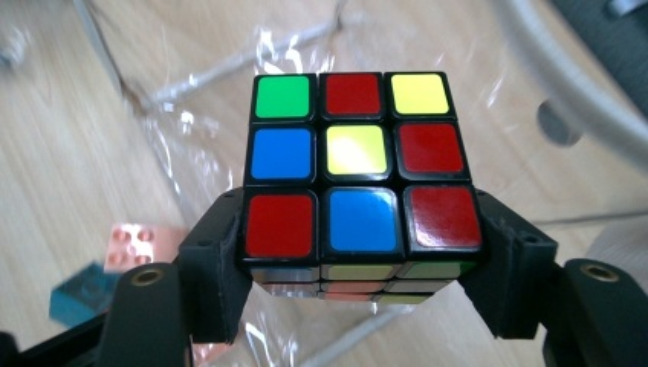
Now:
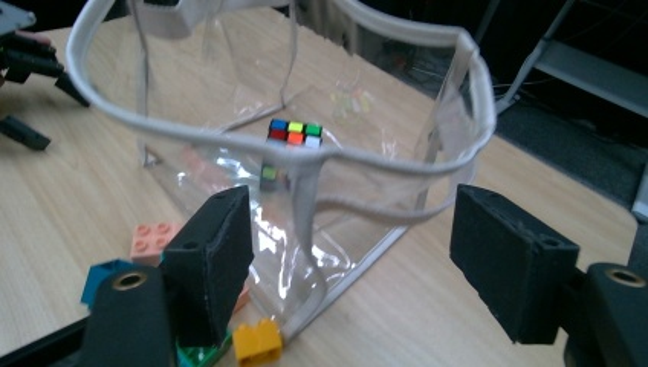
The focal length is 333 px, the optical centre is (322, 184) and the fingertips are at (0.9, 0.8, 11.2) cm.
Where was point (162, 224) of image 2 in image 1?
[143, 229]
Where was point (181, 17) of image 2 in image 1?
out of view
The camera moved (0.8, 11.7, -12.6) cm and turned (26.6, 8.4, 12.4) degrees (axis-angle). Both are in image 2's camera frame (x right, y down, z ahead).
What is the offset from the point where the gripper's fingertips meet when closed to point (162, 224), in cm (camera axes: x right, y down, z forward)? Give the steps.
In image 1: (143, 229)
Lens distortion: small
Without the rotation = (143, 229) rotated by (-26.6, -8.4, -12.4) degrees = (57, 491)
Disparity in y = 491 − 224 = 267 px
Pixels from centre = 491 − 184 = 307 px
Depth = (focal length × move down − pixels from centre × move ahead) / disparity = (333 × 11.7 − 307 × (-12.6)) / 267 = (3896.1 − (-3868.2)) / 267 = 7764.3 / 267 = 29.1 cm
Right of the camera = (x − centre x) × depth / focal length = (162 − 322) × 29.1 / 333 = -14.0 cm
Down from the camera = (y − centre y) × depth / focal length = (224 − 184) × 29.1 / 333 = 3.5 cm
From the fingertips = (right, down, depth) − fingertips = (-14.0, 3.5, 29.1) − (0.9, 0.8, 11.2) = (-14.9, 2.7, 17.9) cm
Would the fingertips close on that exact spot? no
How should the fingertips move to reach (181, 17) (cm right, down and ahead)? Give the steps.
In image 1: out of view, so can't triangulate
Estimated depth ≈ 24.0 cm
Right of the camera ≈ -10.3 cm
Down from the camera ≈ -12.2 cm
From the fingertips = (right, down, depth) − fingertips = (-10.3, -12.2, 24.0) − (0.9, 0.8, 11.2) = (-11.2, -13.0, 12.8) cm
Would the fingertips close on that exact spot? no
